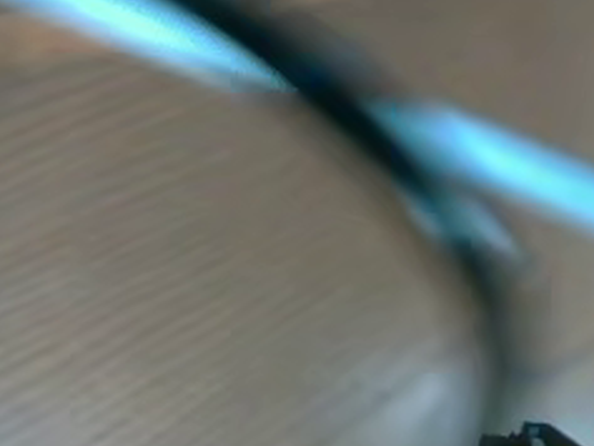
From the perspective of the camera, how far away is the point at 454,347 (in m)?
0.38

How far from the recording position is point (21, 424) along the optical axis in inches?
9.10

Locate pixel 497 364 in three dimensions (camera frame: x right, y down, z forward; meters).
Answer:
(0.096, 0.068, 0.407)

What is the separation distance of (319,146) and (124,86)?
0.301 feet

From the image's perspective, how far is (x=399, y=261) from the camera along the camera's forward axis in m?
0.36

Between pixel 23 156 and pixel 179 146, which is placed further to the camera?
pixel 179 146

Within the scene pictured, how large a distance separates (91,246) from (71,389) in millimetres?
43

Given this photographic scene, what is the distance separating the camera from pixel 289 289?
0.31 metres

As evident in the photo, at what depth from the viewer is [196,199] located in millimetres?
278

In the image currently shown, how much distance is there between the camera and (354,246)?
335mm

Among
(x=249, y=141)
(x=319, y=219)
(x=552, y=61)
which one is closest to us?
(x=249, y=141)

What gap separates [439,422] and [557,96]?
7.75 inches

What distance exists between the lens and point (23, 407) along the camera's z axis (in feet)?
0.76

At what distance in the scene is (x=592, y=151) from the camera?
19.08 inches

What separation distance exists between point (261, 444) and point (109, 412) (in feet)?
0.22

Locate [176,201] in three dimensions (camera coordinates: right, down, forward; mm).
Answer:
(-41, -7, 272)

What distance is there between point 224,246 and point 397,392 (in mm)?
114

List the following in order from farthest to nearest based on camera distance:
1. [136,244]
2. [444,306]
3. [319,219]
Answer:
[444,306] → [319,219] → [136,244]

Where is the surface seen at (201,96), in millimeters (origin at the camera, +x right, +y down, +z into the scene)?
(-34, -44, 281)

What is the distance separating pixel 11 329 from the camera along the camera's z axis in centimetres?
22.9

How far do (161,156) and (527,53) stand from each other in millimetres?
247

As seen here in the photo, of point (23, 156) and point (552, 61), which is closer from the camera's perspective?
point (23, 156)

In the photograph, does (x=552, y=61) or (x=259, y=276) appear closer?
(x=259, y=276)
